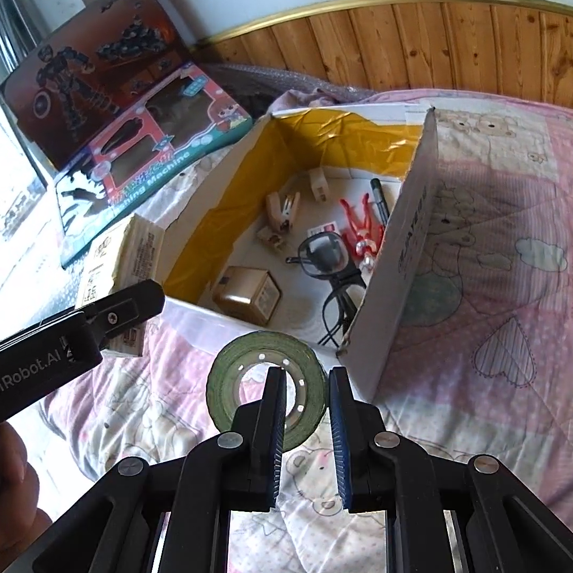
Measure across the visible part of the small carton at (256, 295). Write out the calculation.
Physical size ≈ 6.9 cm
Edge pixels: (217, 283), (278, 302)
Apparent size = √((278 - 217)² + (302 - 283)²) = 64 px
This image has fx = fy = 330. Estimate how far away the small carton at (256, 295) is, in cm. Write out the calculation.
Distance from the camera = focal length · physical size / apparent size = 330 · 6.9 / 64 = 35.6 cm
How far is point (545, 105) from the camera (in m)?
0.411
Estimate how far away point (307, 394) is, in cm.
11.6
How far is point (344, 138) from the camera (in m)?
0.399
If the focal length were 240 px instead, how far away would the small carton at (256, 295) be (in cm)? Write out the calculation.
Distance from the camera = focal length · physical size / apparent size = 240 · 6.9 / 64 = 25.9 cm
